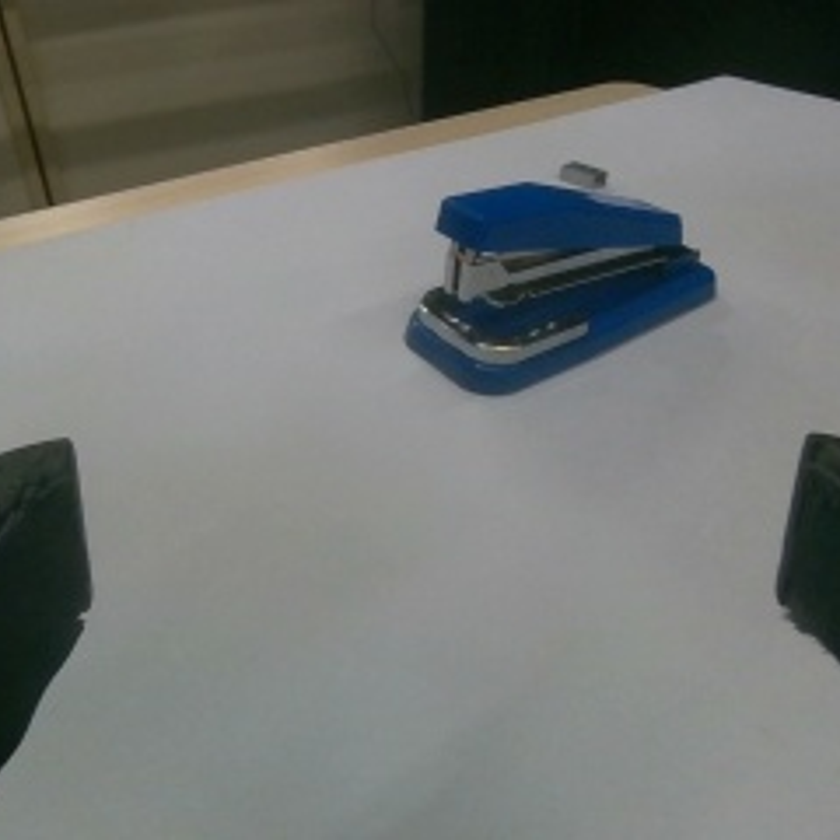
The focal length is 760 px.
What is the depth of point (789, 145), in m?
0.477
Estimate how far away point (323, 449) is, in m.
0.249
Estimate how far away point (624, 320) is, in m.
0.293
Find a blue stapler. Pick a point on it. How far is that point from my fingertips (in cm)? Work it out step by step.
Where the fingertips would meet: pixel (422, 471), depth ≈ 11.4 cm
Blue stapler: pixel (572, 264), depth ≈ 28.9 cm
Forward = object depth − fingertip depth = 28.9 − 11.4 = 17.5 cm
Right of the fingertips ≈ 7.2 cm
Down from the fingertips ≈ -6.7 cm
Total distance = √(forward² + right² + down²) = √(17.5² + 7.2² + (-6.7)²) = 20.1 cm
